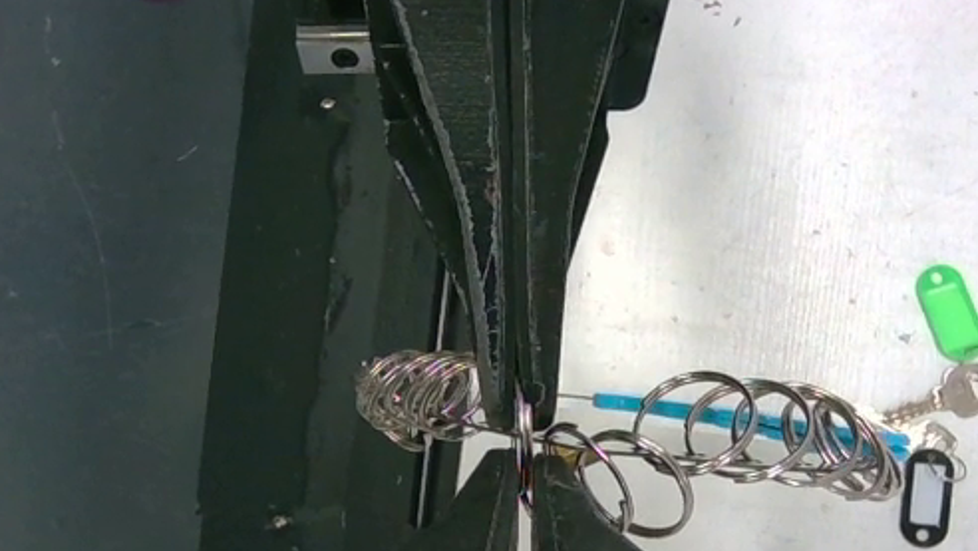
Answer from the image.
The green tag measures 22 mm across.
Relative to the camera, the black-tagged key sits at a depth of 382 mm.
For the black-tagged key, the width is 22 mm.
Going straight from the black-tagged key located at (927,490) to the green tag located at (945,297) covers 95 mm.
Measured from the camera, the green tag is 384 mm away.
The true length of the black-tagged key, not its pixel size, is 48 mm.
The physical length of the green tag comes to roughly 49 mm.
